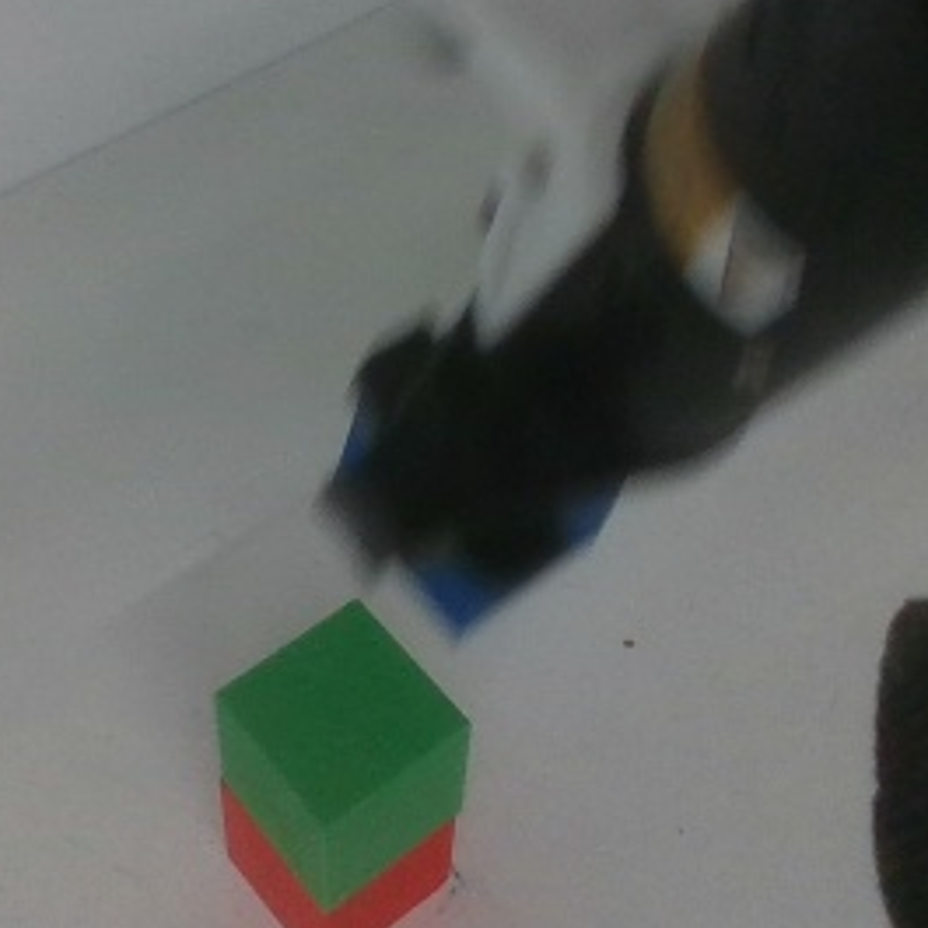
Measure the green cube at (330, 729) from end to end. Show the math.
True span ≈ 6.9 cm
Endpoints: (274, 655), (415, 842)
Span in the image = √((415 − 274)² + (842 − 655)²) = 234 px
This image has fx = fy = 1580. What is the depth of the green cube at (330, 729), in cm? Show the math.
Depth = focal length × true span ÷ span in the image = 1580 × 6.9 ÷ 234 = 46.6 cm
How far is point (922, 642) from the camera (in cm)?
10.9
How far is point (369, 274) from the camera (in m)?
0.69
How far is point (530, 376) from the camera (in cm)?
29.4
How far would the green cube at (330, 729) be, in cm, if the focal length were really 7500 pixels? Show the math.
Depth = focal length × true span ÷ span in the image = 7500 × 6.9 ÷ 234 = 221.2 cm
